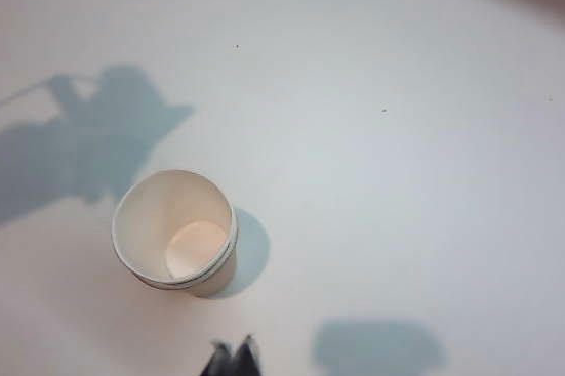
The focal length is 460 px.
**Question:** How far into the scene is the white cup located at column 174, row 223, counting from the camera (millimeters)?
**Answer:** ~387mm

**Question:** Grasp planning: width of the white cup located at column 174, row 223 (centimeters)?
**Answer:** ~8cm

